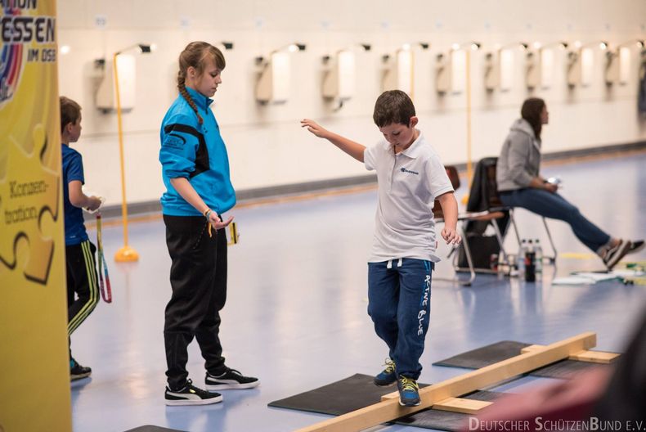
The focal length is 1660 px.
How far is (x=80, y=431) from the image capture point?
7670 millimetres

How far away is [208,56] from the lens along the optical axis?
8108 mm

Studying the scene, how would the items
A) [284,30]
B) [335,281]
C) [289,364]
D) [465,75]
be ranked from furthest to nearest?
1. [465,75]
2. [284,30]
3. [335,281]
4. [289,364]

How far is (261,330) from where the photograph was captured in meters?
10.9

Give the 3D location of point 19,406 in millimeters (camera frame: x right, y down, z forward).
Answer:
(-1072, 671, 5853)

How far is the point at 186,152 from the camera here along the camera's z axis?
7.98m

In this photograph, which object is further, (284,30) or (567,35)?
(567,35)

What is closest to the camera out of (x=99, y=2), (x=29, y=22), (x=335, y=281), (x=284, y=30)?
(x=29, y=22)

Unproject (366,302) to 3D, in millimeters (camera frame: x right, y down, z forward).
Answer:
(323, 637, 12234)

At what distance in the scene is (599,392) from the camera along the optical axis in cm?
268

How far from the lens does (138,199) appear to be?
2066 cm

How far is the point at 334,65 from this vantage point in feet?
79.3

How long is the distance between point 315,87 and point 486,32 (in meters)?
5.85

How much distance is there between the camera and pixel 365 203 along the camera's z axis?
22.5m

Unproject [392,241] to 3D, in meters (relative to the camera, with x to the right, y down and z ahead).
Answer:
(0.32, 0.12, 7.79)

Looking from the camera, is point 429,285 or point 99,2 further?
point 99,2

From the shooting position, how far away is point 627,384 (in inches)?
98.9

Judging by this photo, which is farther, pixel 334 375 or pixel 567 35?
pixel 567 35

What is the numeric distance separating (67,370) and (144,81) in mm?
14500

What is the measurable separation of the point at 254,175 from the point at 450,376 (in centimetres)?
1421

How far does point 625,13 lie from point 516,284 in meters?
23.2

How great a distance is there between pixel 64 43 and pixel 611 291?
875 centimetres

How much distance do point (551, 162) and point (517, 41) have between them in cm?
251
